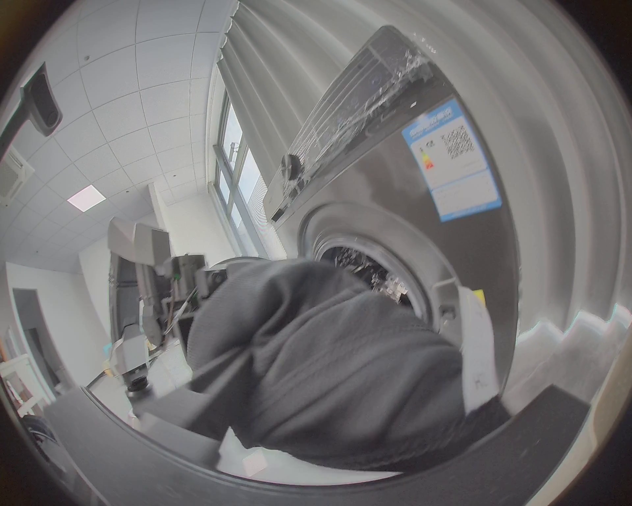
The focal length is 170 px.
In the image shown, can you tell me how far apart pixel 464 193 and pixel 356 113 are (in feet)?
0.499

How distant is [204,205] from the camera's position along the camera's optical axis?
351.2 centimetres

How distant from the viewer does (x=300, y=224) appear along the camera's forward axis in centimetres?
42.8

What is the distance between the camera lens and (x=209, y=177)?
3.205 m

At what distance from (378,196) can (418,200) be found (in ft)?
0.185

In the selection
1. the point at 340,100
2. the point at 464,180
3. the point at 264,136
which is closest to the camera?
the point at 464,180

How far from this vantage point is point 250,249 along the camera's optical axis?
353.9cm

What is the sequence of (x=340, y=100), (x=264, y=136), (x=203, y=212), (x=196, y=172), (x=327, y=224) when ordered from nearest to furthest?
(x=340, y=100), (x=327, y=224), (x=264, y=136), (x=196, y=172), (x=203, y=212)

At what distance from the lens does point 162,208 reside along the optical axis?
2.612 m

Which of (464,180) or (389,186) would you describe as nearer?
(464,180)

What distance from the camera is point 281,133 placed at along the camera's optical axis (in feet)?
2.917

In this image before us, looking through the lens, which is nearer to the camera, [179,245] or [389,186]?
[389,186]

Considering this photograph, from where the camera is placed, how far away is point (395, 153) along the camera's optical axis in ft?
0.558

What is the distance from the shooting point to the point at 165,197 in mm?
2844

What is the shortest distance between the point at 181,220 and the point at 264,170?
3325mm

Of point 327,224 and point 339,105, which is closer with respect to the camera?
point 339,105

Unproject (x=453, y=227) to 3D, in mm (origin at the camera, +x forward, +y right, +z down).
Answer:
(154, 149, -28)

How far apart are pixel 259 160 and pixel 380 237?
1.238m

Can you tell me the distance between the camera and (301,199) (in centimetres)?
36.4

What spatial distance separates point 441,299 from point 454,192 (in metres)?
0.150

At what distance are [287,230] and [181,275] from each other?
34.1cm

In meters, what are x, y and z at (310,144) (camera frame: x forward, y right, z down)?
(0.264, -0.011, -0.188)

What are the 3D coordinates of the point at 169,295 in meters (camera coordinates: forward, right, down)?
(0.218, -0.237, 0.069)
